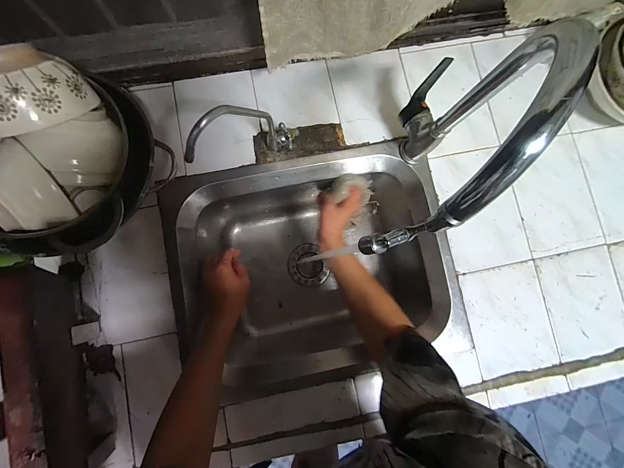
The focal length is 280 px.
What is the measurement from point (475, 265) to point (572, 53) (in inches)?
15.52

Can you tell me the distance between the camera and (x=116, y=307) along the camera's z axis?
480 mm

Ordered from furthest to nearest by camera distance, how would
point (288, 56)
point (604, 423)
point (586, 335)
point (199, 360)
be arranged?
point (604, 423), point (586, 335), point (288, 56), point (199, 360)

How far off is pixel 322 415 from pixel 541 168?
601 mm

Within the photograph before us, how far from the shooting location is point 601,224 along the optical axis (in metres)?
0.532

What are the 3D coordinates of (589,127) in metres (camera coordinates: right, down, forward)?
(0.550, -0.210, 0.554)

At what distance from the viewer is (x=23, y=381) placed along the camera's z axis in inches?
9.60

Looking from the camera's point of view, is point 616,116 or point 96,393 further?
point 616,116

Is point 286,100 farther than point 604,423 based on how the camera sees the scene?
No

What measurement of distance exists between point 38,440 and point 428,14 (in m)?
0.749

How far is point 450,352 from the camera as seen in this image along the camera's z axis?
0.498 metres

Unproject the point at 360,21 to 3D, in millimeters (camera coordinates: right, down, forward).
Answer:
(74, -325, 428)

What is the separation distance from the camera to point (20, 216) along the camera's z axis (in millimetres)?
367

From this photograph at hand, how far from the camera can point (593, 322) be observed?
50.9 centimetres

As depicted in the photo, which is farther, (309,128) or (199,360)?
(309,128)

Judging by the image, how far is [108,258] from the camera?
1.587ft

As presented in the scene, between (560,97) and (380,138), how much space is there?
0.373m

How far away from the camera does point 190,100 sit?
0.528m

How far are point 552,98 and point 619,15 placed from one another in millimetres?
601

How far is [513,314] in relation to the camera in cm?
50.6

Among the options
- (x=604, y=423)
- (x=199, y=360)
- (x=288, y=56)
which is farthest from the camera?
(x=604, y=423)

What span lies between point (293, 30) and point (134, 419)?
0.660 meters

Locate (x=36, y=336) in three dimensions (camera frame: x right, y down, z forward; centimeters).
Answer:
(-26.0, 9.7, 26.4)
